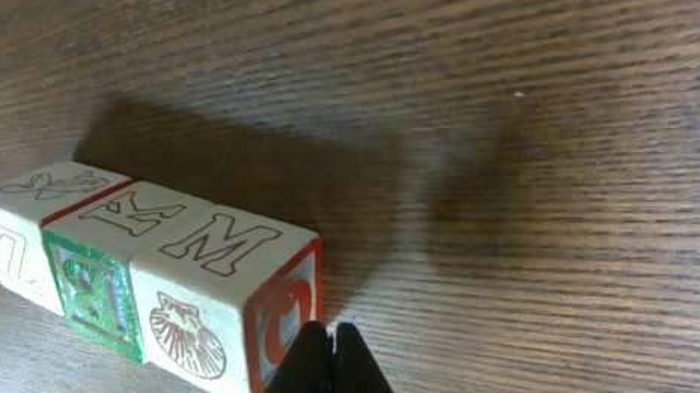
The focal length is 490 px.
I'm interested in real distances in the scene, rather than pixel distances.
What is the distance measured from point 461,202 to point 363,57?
0.110 ft

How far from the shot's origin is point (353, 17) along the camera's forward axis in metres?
0.09

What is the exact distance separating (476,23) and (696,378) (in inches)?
2.84

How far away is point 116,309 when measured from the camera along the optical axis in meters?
0.11

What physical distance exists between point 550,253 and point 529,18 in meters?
0.04

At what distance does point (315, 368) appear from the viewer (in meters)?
0.07

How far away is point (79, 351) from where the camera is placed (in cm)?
19.9

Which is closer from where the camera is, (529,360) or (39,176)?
(529,360)

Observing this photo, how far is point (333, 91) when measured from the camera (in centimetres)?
9.8

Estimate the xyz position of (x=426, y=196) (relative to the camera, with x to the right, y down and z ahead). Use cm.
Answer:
(1.5, 0.0, 9.8)

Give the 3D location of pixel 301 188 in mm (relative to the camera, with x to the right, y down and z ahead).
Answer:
(-11, -2, 112)

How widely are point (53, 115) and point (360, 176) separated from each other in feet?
0.34

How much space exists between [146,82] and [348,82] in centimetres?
5.8

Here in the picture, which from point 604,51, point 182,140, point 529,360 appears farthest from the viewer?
point 182,140

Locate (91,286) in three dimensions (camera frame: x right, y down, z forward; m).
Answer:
(-0.059, 0.020, 0.109)

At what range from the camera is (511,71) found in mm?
82

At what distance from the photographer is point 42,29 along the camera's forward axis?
131mm

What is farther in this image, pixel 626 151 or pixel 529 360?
pixel 529 360

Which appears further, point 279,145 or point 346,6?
point 279,145

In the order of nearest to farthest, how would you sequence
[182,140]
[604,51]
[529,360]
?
[604,51]
[529,360]
[182,140]

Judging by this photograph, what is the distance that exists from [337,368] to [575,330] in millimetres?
49

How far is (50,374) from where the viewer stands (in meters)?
0.22

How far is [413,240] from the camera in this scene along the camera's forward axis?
0.340 ft
